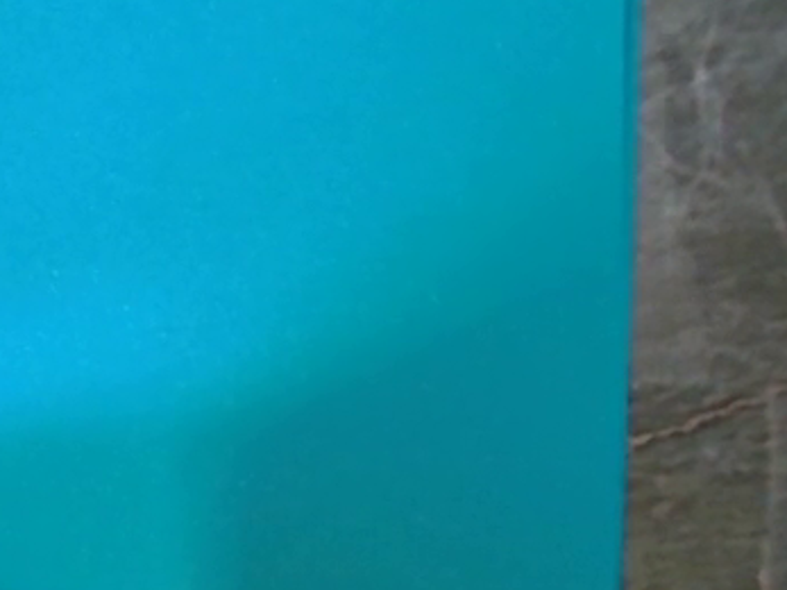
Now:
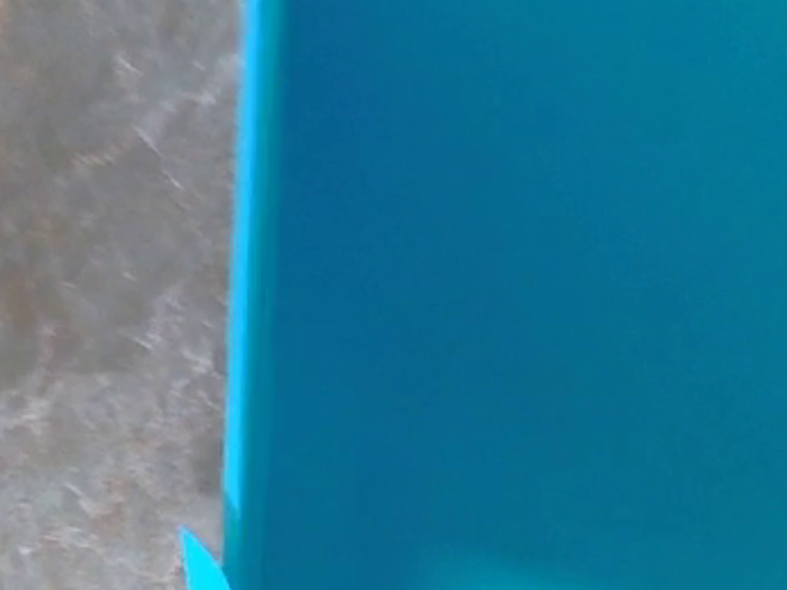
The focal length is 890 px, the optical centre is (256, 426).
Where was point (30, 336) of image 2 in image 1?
out of view
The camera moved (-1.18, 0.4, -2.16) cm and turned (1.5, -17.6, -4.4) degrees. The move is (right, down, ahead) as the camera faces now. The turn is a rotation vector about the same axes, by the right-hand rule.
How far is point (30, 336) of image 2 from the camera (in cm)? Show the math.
Match in image 1: out of view, so can't triangulate
Depth ≈ 20.2 cm
